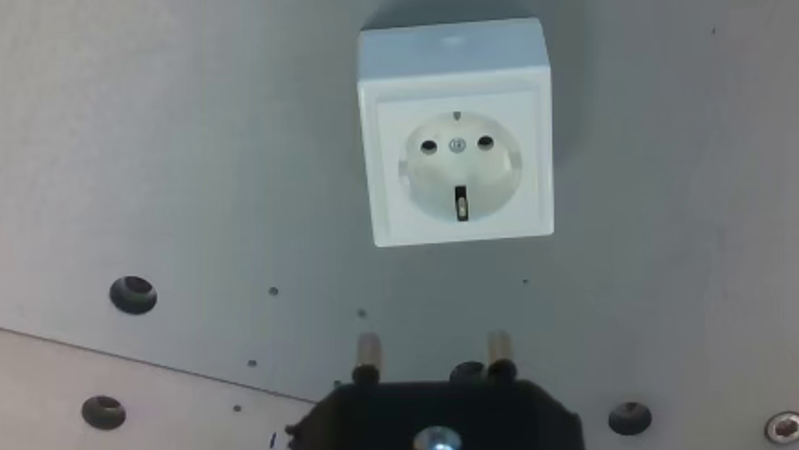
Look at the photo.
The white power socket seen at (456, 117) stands 1.9in high.
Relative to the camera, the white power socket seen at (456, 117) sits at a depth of 13.8in.
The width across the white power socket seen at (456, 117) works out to 2.3in.
